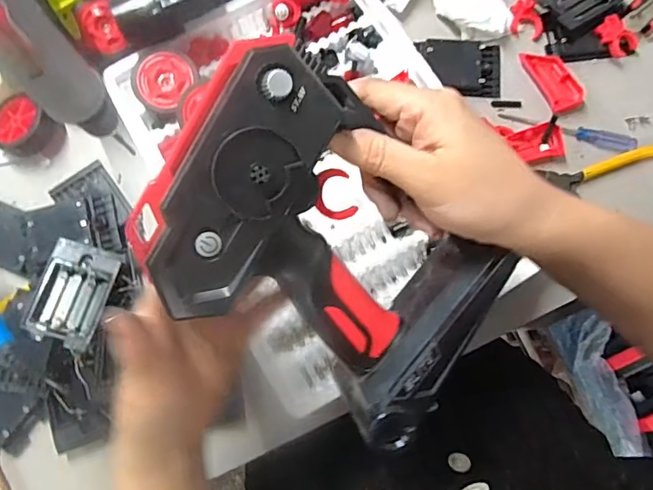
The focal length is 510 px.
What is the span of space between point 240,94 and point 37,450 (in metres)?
0.365

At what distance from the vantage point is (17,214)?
45.3 cm

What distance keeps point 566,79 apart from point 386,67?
0.567ft

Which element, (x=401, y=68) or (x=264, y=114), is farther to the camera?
(x=401, y=68)

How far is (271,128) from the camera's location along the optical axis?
0.241 m

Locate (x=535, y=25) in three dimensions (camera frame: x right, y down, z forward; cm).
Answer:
(20.2, -21.3, 49.3)

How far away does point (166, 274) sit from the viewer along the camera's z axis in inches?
9.63

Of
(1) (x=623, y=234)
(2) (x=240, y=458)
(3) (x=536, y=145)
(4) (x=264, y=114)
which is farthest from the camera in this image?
(3) (x=536, y=145)

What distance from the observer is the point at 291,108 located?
0.793 ft

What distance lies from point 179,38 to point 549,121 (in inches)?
13.47

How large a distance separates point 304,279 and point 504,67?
0.345 m

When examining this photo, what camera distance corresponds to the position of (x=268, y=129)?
241 millimetres

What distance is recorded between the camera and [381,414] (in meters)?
0.282

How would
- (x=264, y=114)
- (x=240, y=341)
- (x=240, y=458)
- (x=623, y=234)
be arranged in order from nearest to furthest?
(x=264, y=114) → (x=623, y=234) → (x=240, y=341) → (x=240, y=458)

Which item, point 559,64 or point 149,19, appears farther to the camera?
point 559,64

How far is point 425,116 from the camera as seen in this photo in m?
0.255

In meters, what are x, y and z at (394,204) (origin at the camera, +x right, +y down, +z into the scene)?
(0.038, -0.022, 0.284)

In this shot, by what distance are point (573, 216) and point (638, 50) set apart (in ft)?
1.103

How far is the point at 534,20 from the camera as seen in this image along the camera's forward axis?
0.492 meters

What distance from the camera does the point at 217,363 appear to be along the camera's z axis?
303 millimetres

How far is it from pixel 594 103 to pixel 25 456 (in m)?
0.593

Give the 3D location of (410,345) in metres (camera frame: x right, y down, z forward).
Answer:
(0.048, 0.058, 0.291)

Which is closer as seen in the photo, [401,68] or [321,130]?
[321,130]
